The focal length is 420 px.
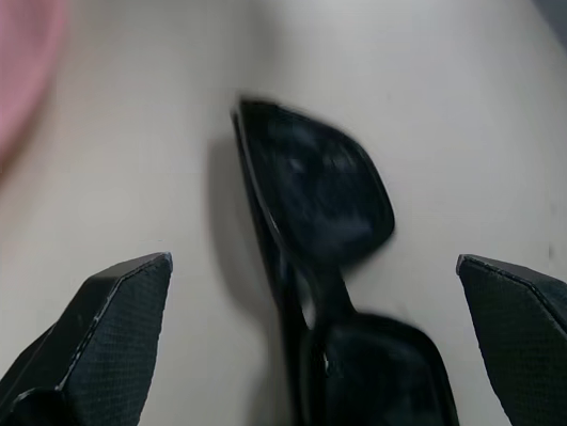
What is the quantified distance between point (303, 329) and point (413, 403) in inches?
1.51

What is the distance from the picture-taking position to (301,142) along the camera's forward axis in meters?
0.157

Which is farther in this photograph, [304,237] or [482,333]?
[304,237]

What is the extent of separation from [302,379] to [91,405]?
0.247 ft

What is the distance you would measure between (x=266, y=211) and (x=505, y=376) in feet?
0.288

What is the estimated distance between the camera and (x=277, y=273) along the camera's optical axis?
0.480 feet

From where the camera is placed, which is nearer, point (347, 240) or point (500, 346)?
point (500, 346)

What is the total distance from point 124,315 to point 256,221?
0.273ft

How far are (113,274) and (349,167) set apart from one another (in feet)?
0.340

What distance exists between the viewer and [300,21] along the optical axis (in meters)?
0.198

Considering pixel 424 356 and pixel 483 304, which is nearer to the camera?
pixel 483 304

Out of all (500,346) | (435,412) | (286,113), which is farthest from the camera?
(286,113)

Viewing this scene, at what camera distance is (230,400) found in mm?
129

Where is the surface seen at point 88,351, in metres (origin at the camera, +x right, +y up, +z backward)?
(-0.029, -0.021, -0.062)

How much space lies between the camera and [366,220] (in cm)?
15.2

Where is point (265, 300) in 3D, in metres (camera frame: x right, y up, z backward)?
(-0.006, -0.030, -0.145)

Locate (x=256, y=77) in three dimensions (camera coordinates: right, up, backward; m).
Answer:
(-0.011, 0.058, -0.182)

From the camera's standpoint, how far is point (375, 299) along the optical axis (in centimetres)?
14.8

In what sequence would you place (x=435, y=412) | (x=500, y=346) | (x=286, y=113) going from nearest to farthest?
(x=500, y=346), (x=435, y=412), (x=286, y=113)

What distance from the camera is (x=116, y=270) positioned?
81 mm

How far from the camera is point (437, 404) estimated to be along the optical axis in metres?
0.120

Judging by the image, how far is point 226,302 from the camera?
0.143 metres
